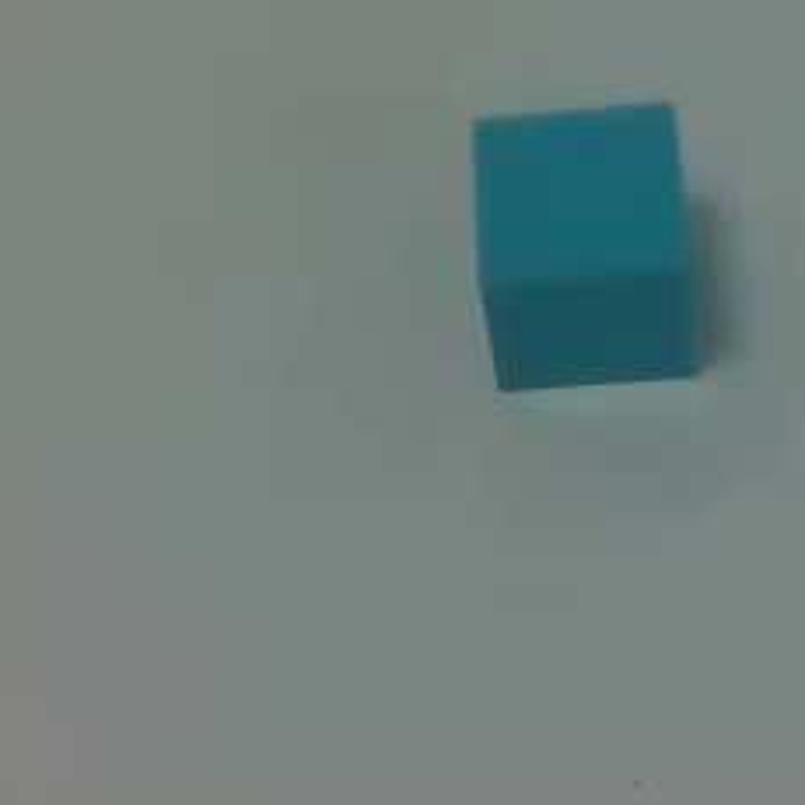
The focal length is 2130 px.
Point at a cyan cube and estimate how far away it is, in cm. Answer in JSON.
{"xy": [582, 250], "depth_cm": 40.7}
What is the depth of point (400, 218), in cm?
46.8
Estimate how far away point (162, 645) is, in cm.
40.7
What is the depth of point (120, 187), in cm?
47.8
